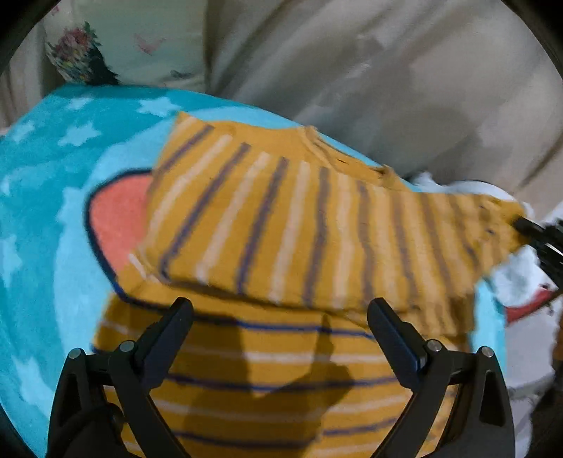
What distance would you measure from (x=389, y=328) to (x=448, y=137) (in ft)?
1.229

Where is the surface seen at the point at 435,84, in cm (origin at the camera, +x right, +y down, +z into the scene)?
(22.8, -22.5, 19.4)

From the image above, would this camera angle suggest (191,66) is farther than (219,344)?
Yes

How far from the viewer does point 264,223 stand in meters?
0.142

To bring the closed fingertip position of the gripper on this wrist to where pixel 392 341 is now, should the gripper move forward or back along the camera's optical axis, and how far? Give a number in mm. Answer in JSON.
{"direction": "back", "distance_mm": 55}

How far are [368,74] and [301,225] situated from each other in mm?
257

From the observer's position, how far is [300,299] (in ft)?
0.422

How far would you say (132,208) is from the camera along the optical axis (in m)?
0.141

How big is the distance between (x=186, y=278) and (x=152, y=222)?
0.045 metres

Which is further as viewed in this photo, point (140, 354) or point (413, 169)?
point (413, 169)

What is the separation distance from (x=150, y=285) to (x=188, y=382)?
67 millimetres

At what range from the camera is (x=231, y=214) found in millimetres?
138

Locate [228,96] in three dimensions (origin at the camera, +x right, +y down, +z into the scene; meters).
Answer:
(-0.084, -0.229, 0.291)

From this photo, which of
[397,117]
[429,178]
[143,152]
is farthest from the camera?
[429,178]

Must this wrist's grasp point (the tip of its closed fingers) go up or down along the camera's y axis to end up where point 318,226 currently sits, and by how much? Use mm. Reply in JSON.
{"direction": "up", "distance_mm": 43}

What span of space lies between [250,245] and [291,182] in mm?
67

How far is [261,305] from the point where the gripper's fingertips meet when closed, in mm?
15

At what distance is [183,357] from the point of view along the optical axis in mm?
106

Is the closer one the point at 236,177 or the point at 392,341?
the point at 392,341

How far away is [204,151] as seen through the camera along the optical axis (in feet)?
0.518

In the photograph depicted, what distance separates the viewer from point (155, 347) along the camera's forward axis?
6.4cm

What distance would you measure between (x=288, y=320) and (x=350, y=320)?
0.047 m

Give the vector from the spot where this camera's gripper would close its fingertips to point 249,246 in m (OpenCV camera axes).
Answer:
(-0.019, -0.029, 0.001)

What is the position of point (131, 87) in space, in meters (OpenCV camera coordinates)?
(-0.217, -0.217, 0.199)

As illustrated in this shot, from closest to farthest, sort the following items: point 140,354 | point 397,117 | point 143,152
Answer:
point 140,354 < point 143,152 < point 397,117

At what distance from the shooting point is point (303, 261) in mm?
137

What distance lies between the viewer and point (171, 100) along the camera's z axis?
0.215 metres
